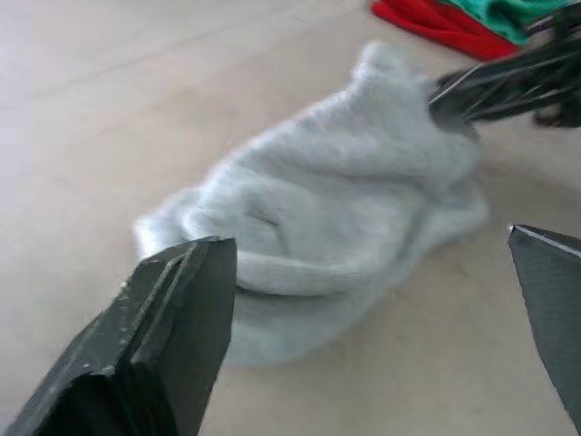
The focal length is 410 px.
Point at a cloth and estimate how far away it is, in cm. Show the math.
Location: (335, 201)
Endpoints: (261, 135), (382, 295)
Apparent span = √((382 − 261)² + (295 − 135)²) = 201 px
Real span ≈ 8.1 cm
Depth = focal length × real span ÷ apparent span = 410 × 8.1 ÷ 201 = 16.5 cm
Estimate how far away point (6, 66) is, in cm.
18.8
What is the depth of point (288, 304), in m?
0.136
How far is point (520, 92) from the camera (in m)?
0.200
